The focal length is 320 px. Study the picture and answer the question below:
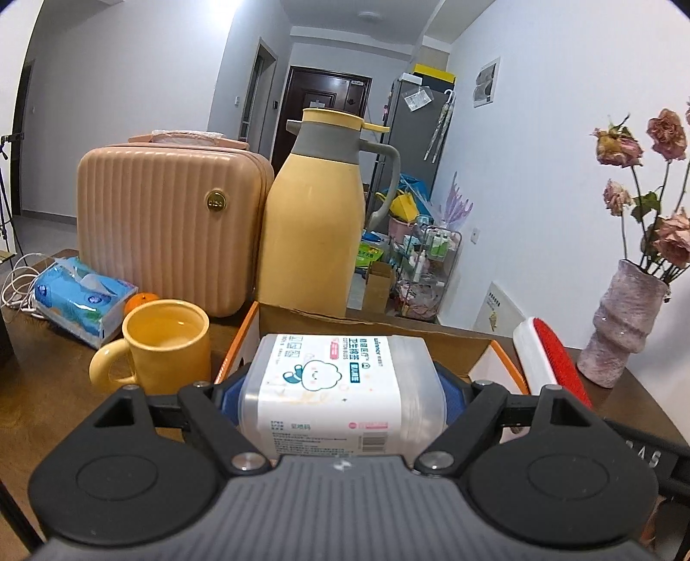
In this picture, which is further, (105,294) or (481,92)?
(481,92)

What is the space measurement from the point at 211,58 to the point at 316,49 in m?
2.370

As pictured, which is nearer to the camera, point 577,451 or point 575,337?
point 577,451

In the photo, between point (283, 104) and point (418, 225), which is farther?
point (283, 104)

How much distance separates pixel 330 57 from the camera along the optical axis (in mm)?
3674

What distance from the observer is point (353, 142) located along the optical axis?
37.7 centimetres

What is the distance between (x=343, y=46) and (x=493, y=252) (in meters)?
3.865

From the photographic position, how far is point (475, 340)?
16.28 inches

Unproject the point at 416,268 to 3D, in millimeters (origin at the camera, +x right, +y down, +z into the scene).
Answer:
(467, -129, 2047)

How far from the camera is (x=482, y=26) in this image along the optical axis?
1793 mm

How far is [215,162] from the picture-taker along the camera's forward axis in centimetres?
34.5

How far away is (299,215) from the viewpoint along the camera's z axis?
0.382m

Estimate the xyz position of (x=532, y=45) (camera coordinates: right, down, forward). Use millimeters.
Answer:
(997, -1277, 1112)

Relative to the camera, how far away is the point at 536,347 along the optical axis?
0.198 m

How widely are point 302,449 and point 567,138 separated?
1.379 m

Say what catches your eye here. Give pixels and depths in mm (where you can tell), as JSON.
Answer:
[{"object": "clear cotton swab box", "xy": [341, 384]}, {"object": "tissue pack", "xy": [80, 298], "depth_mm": 300}, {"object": "yellow mug", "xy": [166, 345]}, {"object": "wooden table", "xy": [39, 376]}, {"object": "peach ribbed case", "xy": [173, 225], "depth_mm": 374}, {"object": "open cardboard box", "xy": [431, 335]}]

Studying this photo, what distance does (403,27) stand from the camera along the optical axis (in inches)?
112.22

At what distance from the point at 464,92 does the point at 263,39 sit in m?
2.156
